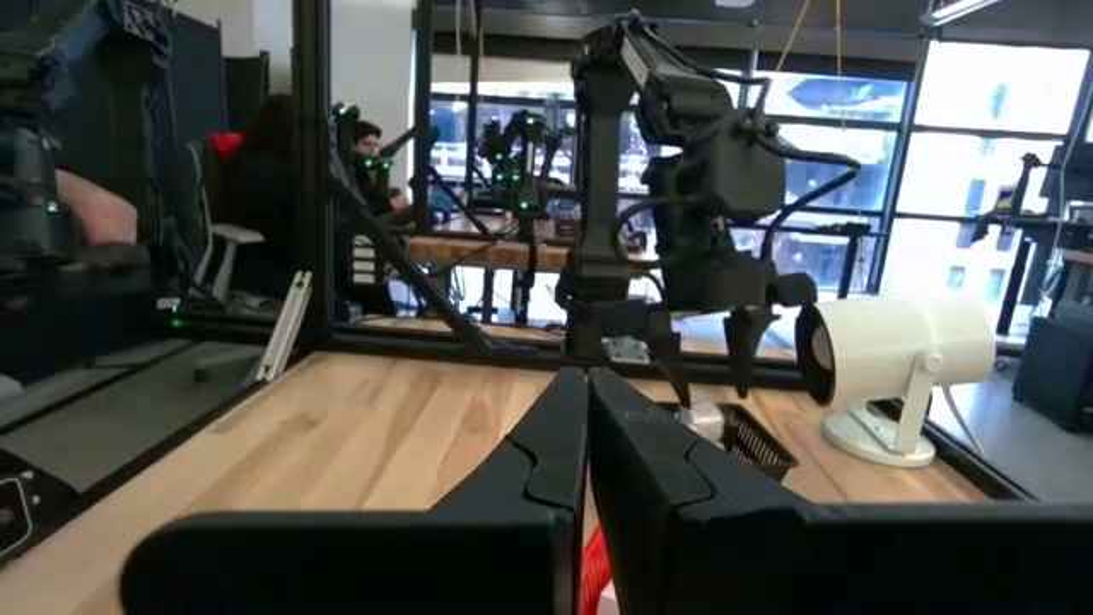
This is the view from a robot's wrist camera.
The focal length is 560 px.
Input: Hey, how wide's the white cylinder at (x=863, y=335) in centimeters?
Output: 9.3 centimetres
Input: Depth estimate for the white cylinder at (x=863, y=335), please. Measure in centimeters.
Output: 52.5 centimetres
